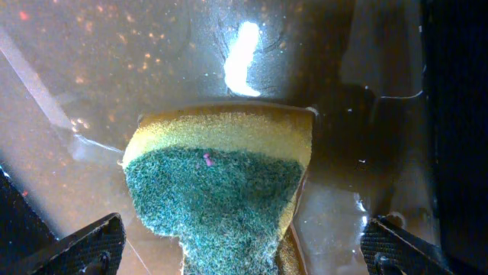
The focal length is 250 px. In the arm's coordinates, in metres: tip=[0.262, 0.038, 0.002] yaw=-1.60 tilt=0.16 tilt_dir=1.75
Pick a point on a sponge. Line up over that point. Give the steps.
Sponge: pixel (217, 156)
Going straight down, the gripper lands at: (244, 210)
Gap right in the image ≈ -0.006 m
Gap up in the image ≈ 0.035 m
Image right, in the arm's axes = (cos(yaw), sin(yaw)) = (cos(-1.60), sin(-1.60)) = (-0.029, -1.000)
Image up, in the arm's axes = (-sin(yaw), cos(yaw)) = (1.000, -0.029)
Move = gap right × image right + gap up × image up = -0.006 × (-0.029, -1.000) + 0.035 × (1.000, -0.029) = (0.035, 0.005) m
Goal = tip + move = (0.262, 0.038) + (0.035, 0.005) = (0.297, 0.043) m
Length of the move = √(0.035² + 0.005²) = 0.035 m
Lined up before the move (within 0.02 m)? 0.035 ≥ 0.02, so no
